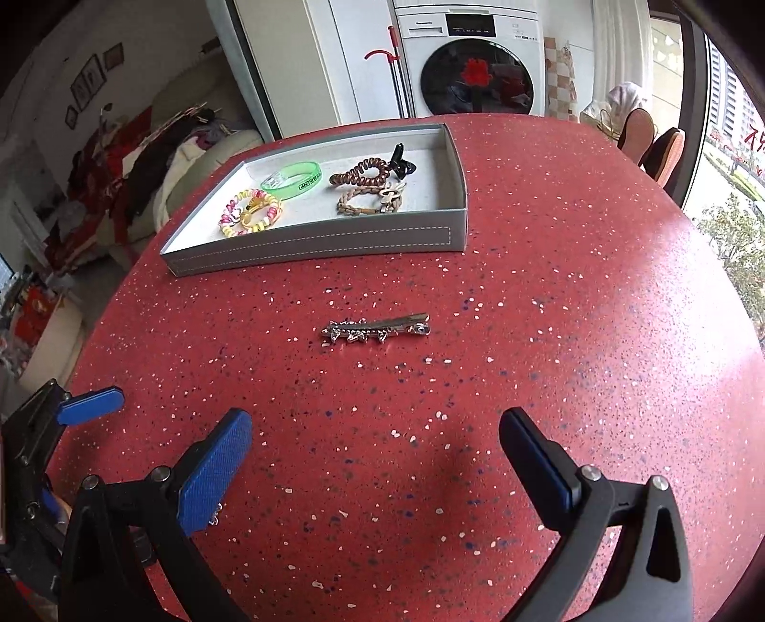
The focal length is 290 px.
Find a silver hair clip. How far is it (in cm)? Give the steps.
Position in the image: (376, 328)
Edge pixels: (322, 335), (428, 325)
Apparent span = √((428 - 322)² + (335 - 325)²) = 106 px
Actual span ≈ 6.4 cm
Depth = focal length · actual span / apparent span = 290 · 6.4 / 106 = 17.5 cm
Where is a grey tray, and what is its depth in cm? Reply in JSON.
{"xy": [311, 247], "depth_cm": 21.3}
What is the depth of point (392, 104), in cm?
107.0
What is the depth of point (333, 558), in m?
0.105
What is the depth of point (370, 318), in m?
0.181
